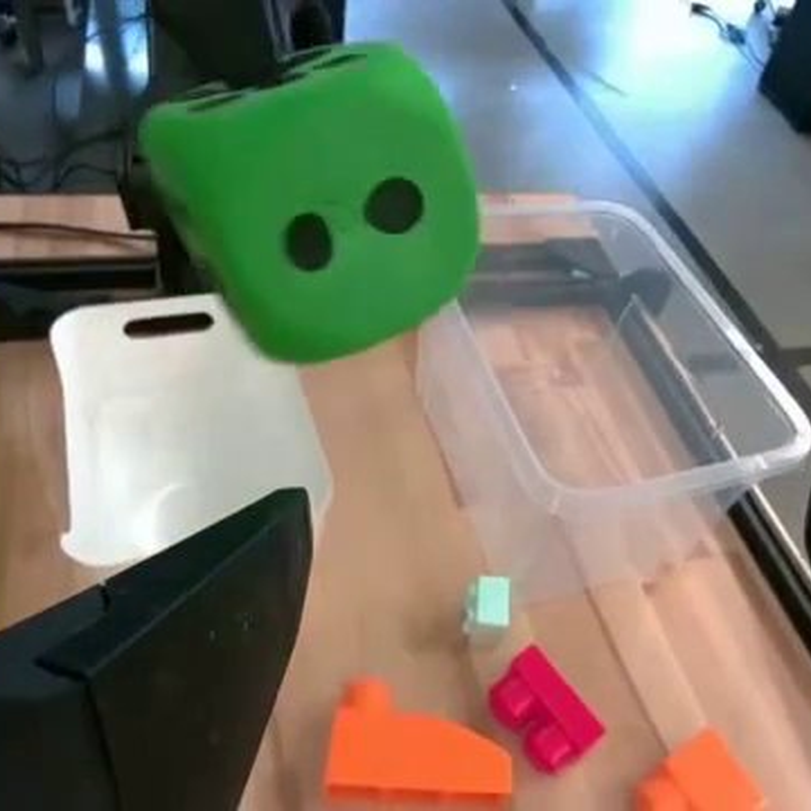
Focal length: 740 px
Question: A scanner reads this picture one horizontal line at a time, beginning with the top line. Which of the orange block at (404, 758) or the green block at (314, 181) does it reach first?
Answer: the green block

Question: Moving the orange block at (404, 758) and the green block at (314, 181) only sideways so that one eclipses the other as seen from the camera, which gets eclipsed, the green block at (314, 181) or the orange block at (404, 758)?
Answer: the orange block

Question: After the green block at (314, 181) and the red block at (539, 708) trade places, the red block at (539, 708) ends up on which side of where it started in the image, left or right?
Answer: left

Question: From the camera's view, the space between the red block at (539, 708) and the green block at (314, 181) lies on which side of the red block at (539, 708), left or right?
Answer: left

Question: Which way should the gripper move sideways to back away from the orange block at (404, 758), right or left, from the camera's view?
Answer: right

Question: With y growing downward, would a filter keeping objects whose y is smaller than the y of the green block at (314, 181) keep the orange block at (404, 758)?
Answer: no

